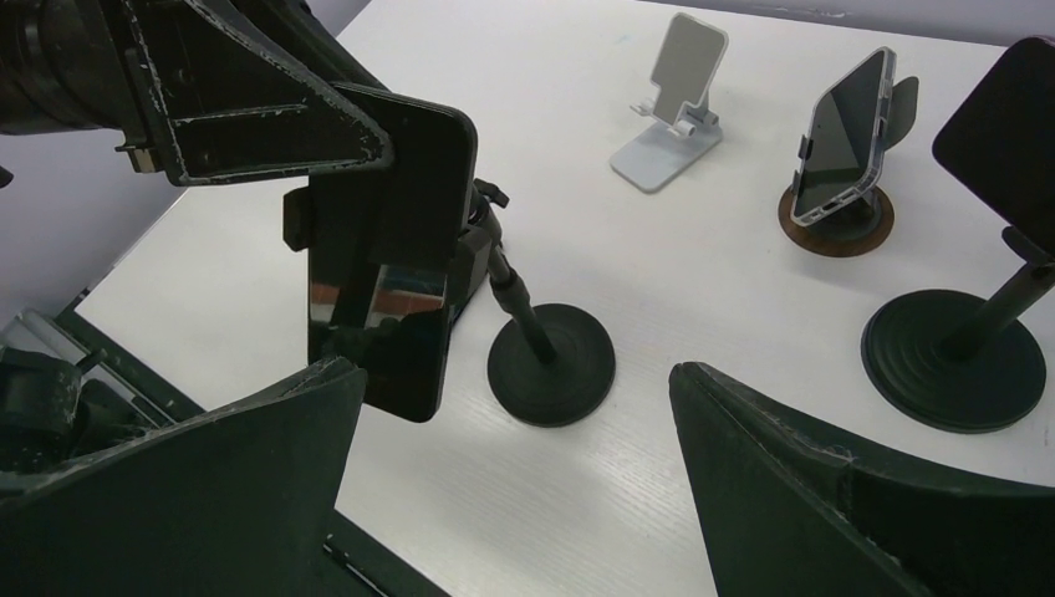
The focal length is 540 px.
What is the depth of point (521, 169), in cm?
60.1
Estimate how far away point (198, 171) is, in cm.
20.5
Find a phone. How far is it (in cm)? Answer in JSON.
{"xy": [840, 168], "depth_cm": 40.2}
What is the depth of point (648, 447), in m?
0.427
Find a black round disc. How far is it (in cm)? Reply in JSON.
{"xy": [551, 392], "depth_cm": 45.8}
